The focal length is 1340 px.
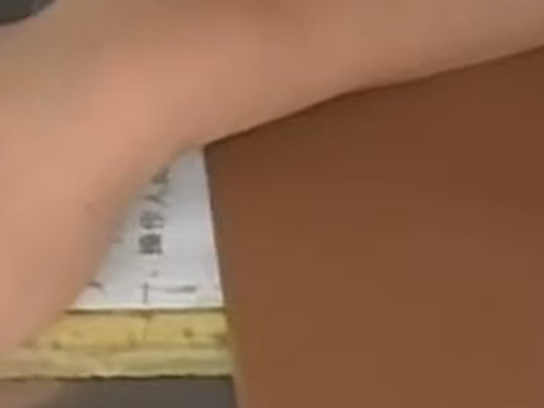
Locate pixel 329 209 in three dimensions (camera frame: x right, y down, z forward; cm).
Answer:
(1.6, 0.2, 36.6)

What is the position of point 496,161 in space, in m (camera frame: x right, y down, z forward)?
(0.063, -0.012, 0.372)

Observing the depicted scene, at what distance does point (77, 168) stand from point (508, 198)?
0.388 feet

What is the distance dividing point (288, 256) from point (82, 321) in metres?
0.06

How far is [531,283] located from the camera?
35.3cm

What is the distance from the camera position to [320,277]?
1.159ft

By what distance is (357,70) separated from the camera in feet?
1.14

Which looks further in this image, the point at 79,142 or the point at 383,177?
the point at 383,177

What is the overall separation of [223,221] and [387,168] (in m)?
0.05

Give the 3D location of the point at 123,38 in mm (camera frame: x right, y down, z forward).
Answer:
(-35, -39, 323)

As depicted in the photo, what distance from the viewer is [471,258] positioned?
1.178ft

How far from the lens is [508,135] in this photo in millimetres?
374

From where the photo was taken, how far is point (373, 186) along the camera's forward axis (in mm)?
369

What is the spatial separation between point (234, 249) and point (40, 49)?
72mm

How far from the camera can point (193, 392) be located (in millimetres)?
337

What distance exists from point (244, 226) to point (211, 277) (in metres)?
0.02

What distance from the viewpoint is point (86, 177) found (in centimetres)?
32.6

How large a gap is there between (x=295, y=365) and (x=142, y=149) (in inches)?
2.57

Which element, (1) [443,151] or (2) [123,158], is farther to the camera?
(1) [443,151]

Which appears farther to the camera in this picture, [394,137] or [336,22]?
[394,137]

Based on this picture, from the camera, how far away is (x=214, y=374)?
340mm
